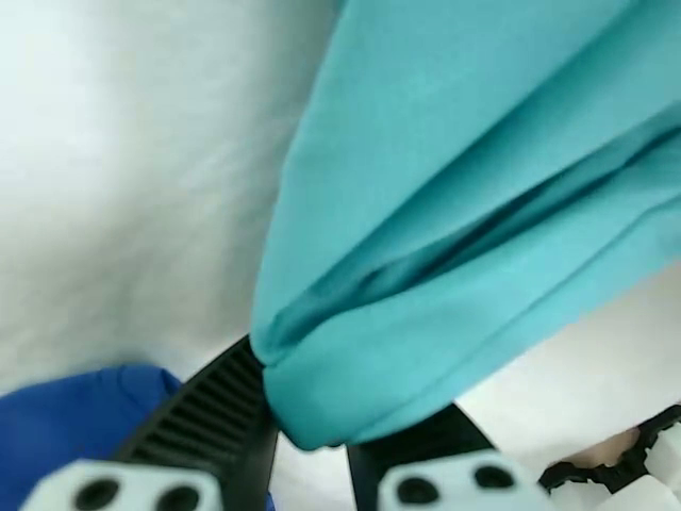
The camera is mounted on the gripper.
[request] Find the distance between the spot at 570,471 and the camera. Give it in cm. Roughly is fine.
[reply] 23 centimetres
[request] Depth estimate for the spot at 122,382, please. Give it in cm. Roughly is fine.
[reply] 13 centimetres
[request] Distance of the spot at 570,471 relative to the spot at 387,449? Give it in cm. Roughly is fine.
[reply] 19 centimetres
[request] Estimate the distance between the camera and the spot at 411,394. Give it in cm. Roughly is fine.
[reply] 8 centimetres
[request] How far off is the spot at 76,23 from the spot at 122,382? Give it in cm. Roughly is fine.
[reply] 8 centimetres
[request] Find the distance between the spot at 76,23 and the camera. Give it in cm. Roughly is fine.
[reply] 9 centimetres
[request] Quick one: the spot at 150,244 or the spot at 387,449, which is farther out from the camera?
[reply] the spot at 150,244
